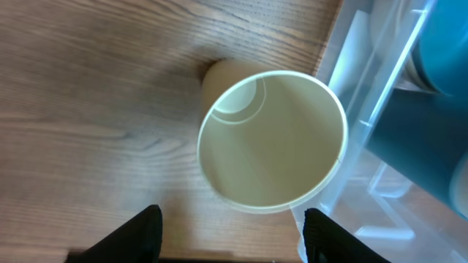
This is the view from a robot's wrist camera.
**Question:** Required end-effector translation to the blue bowl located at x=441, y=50 (centimetres)?
**Answer:** right: 24.3 cm, up: 3.7 cm and forward: 22.1 cm

